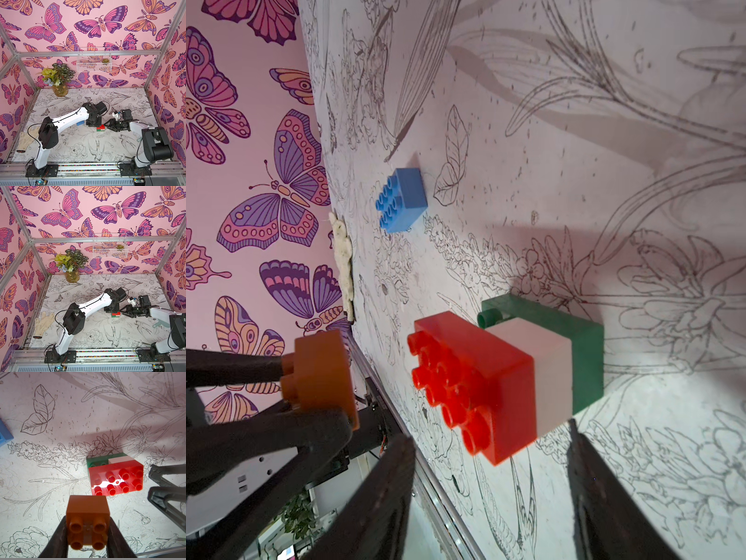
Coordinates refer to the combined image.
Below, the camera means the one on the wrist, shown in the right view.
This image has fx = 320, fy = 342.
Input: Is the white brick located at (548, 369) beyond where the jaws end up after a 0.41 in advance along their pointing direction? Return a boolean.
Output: true
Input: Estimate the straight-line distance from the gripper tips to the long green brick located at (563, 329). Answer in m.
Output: 0.054 m, roughly.
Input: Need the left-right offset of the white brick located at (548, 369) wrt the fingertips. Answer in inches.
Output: My estimate is 0.8 in right.
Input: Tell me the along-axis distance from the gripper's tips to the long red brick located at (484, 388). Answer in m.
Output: Around 0.013 m to go.
